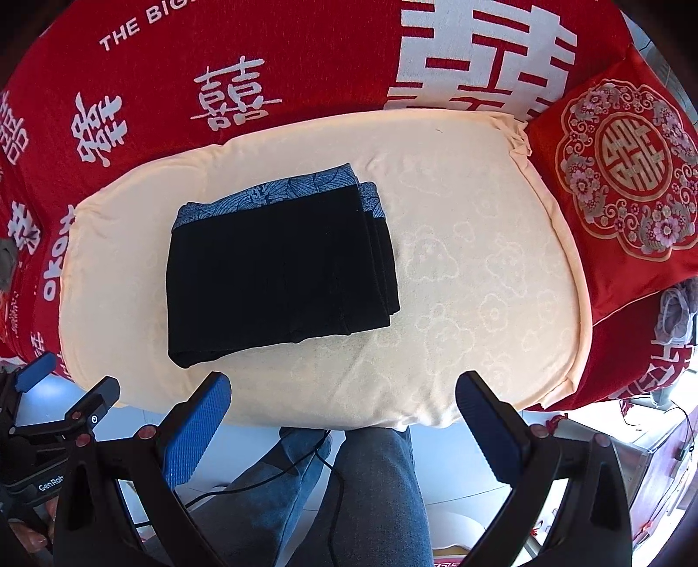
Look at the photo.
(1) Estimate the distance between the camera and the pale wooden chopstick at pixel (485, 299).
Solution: no pale wooden chopstick in view
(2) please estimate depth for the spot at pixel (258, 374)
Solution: approx. 346 millimeters
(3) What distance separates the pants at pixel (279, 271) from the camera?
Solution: approx. 287 millimeters
